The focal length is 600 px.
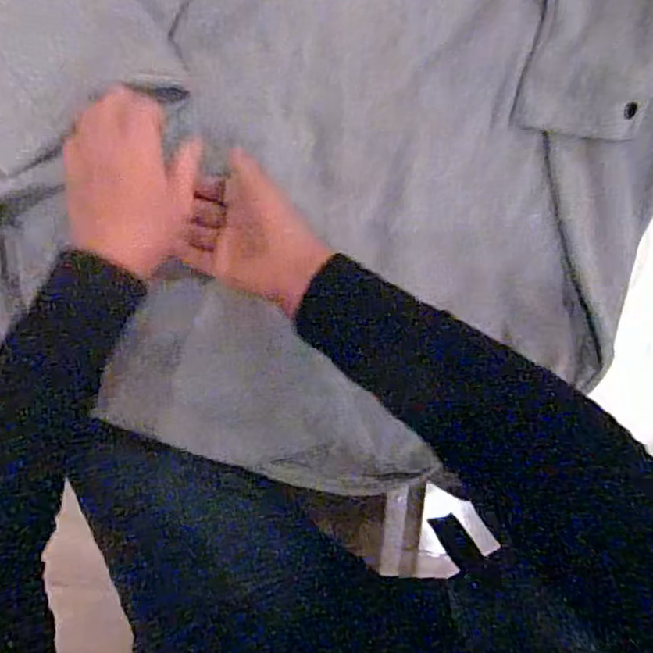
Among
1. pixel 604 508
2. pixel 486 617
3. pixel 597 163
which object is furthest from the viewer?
pixel 597 163

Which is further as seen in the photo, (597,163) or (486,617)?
(597,163)

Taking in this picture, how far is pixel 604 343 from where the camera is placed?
21.31 inches

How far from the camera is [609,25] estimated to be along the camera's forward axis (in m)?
0.50

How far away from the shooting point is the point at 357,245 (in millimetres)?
525

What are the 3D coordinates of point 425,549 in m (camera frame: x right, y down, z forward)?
(0.078, 0.176, 0.490)

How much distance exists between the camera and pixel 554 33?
516mm

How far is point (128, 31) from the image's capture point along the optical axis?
449 millimetres

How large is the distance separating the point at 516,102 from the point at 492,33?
0.210 ft

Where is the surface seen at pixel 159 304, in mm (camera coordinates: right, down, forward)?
(-137, -20, 488)

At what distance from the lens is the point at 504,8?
524 millimetres

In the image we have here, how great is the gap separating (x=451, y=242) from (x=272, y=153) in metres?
0.17

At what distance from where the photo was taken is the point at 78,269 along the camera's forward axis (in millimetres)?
373

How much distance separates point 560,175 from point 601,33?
0.392 ft

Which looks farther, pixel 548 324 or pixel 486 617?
pixel 548 324

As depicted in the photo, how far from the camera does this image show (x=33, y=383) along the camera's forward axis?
373 millimetres

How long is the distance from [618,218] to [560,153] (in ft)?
0.26

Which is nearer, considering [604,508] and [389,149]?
[604,508]

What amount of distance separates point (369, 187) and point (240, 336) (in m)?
0.17

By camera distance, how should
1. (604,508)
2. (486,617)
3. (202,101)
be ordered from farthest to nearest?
(202,101) → (486,617) → (604,508)

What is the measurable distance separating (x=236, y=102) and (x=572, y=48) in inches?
11.56

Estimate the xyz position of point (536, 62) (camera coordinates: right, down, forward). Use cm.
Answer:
(18.4, -23.4, 52.6)

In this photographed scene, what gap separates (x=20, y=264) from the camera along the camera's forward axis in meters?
0.45
